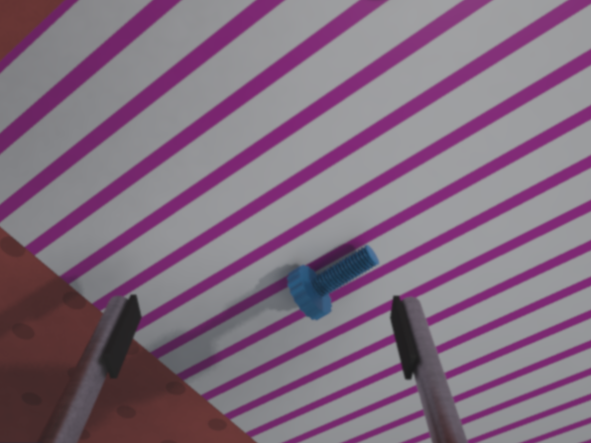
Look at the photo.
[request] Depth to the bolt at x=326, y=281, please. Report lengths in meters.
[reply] 0.19 m
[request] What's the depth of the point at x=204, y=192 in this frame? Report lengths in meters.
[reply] 0.19 m
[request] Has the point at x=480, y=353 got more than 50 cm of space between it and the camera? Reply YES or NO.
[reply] NO
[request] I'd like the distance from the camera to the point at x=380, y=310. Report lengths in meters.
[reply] 0.22 m
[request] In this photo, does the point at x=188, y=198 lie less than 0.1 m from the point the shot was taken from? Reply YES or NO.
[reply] NO
